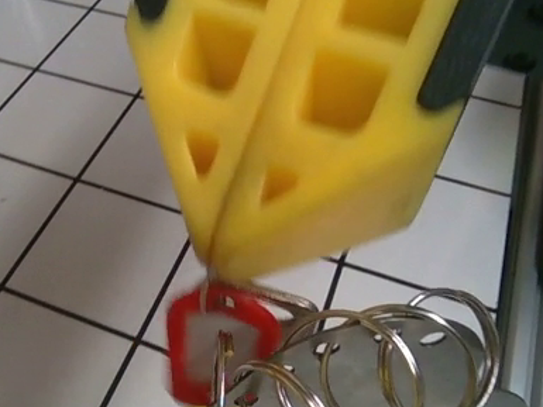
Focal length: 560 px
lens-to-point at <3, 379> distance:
0.30 meters.
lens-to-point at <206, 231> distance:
0.08 meters.
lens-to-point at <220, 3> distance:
0.08 meters.
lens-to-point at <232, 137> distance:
0.08 meters.
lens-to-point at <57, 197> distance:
0.39 meters.
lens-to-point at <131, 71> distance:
0.48 meters.
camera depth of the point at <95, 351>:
0.32 meters.
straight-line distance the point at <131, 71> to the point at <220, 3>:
0.43 meters.
